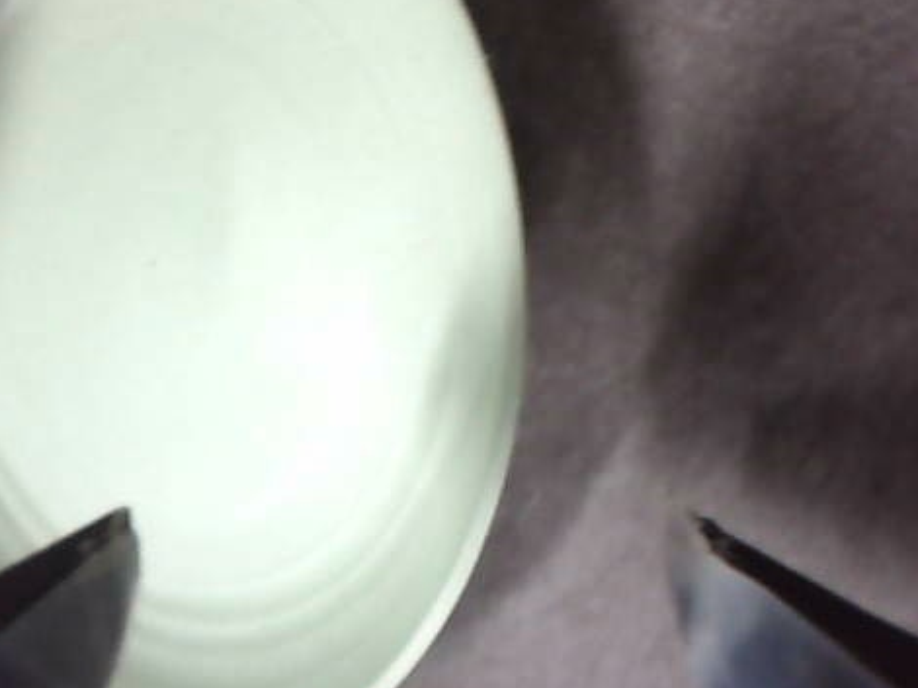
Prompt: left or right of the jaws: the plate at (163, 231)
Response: left

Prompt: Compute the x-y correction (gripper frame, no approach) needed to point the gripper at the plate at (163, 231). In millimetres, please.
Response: left by 52 millimetres / up by 30 millimetres

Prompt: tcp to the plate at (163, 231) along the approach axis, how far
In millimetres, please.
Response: 73 millimetres

